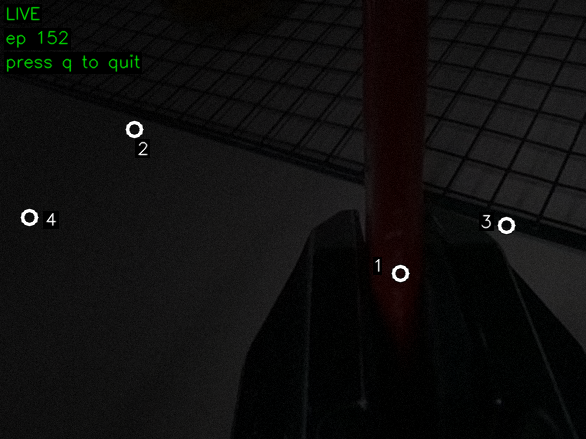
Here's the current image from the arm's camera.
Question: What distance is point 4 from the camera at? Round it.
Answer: 20 cm.

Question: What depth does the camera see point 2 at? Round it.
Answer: 21 cm.

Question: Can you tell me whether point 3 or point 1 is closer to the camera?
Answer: Point 1.

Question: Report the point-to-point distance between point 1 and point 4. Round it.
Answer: 17 cm.

